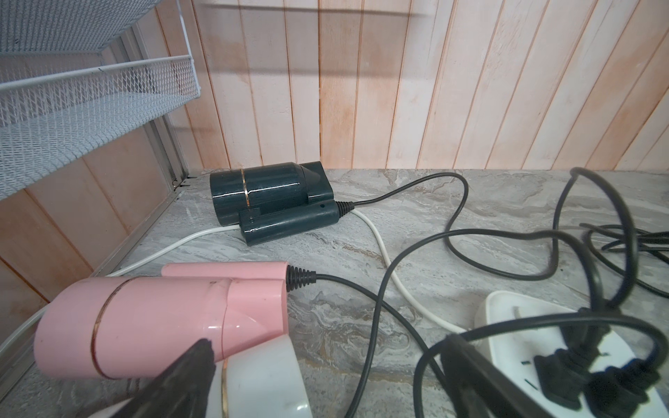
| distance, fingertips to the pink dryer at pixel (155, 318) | 5.0 in. |
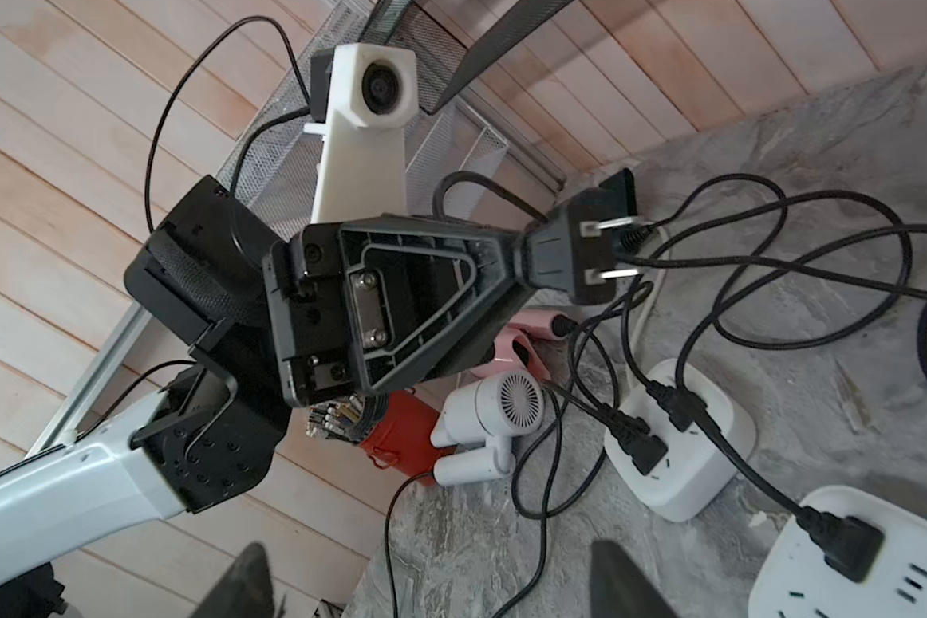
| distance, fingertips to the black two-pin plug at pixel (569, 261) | 3.5 in. |
